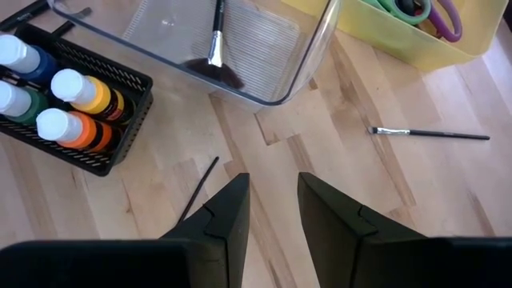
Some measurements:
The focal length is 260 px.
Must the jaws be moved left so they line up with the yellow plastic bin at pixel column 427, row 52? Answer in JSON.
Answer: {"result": false}
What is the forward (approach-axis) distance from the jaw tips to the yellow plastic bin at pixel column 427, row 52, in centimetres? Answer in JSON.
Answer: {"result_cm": 21.7}
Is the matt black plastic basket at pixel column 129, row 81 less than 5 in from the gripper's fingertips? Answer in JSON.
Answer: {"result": false}
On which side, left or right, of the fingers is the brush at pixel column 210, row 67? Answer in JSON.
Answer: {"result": "left"}
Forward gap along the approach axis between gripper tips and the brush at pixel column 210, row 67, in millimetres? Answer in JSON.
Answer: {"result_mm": 243}
